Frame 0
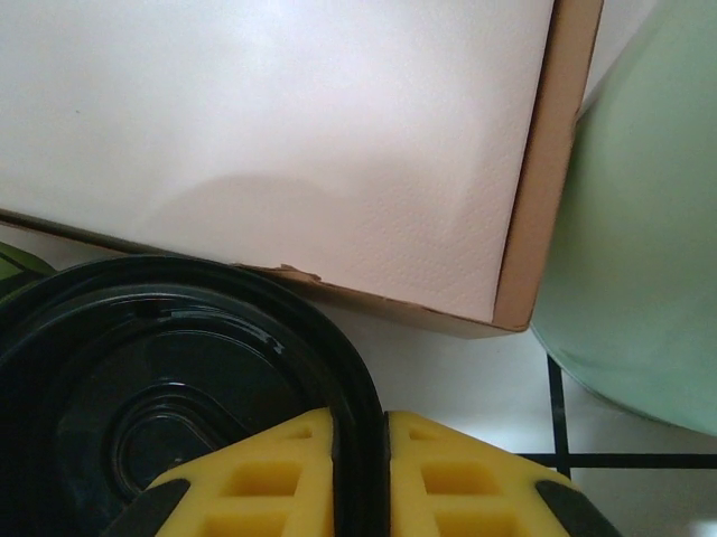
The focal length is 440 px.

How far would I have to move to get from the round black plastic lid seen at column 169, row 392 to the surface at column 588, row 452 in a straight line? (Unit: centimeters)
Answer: 11.8
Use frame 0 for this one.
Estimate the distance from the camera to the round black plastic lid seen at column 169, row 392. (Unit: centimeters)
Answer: 10.5
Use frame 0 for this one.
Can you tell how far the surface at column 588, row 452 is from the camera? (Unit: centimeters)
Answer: 13.0
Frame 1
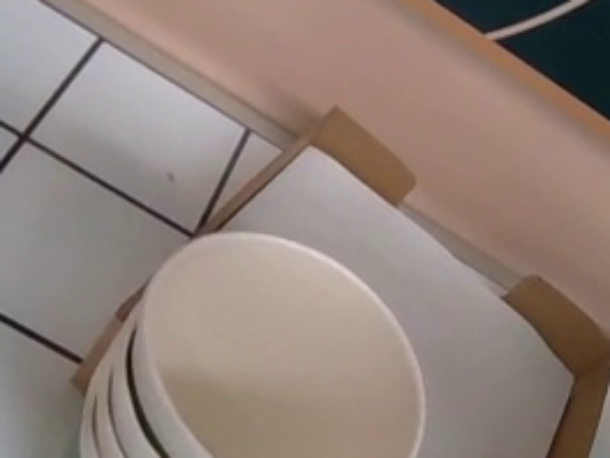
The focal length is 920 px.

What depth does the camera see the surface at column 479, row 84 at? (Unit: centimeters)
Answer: 53.8
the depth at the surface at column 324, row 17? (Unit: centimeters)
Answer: 53.4
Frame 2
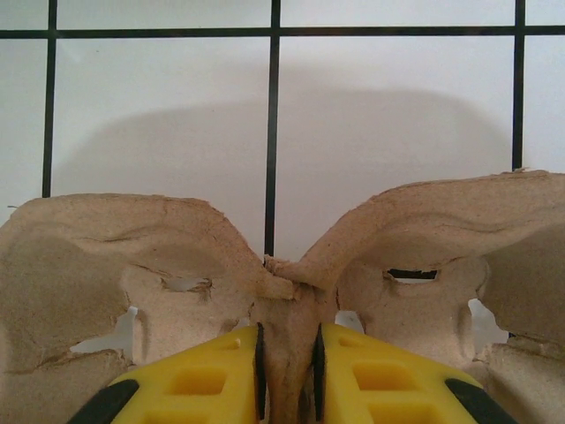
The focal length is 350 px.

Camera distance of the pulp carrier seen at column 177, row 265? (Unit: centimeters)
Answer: 10.0
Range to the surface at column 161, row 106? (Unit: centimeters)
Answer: 15.0
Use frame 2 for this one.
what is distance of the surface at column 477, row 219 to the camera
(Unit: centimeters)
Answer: 7.9
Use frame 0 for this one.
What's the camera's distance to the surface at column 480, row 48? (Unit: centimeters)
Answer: 12.4
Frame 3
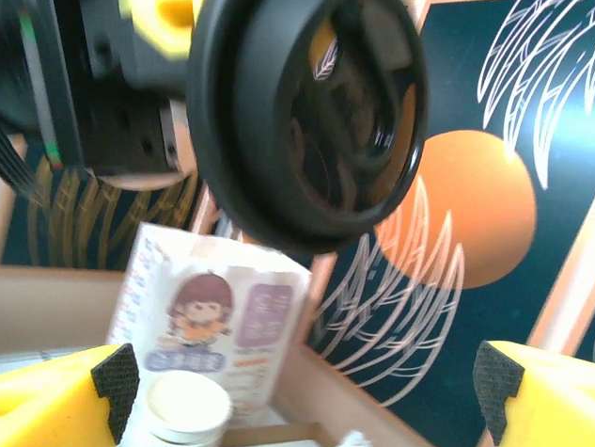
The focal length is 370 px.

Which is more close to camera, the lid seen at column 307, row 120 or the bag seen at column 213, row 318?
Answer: lid
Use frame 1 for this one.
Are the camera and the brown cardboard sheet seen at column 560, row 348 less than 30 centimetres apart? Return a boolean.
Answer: False
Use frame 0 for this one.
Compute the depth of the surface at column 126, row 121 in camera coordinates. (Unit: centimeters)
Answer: 12.9
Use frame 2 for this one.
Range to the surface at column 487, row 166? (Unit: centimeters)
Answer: 14.1
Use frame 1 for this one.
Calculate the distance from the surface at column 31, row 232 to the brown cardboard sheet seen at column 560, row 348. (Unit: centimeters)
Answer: 29.2
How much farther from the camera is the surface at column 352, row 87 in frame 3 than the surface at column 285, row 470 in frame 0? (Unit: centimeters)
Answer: 3.1
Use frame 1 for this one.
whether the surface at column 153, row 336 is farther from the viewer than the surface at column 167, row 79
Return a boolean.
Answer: False
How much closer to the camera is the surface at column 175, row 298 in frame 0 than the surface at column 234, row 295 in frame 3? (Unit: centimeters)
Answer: 34.4
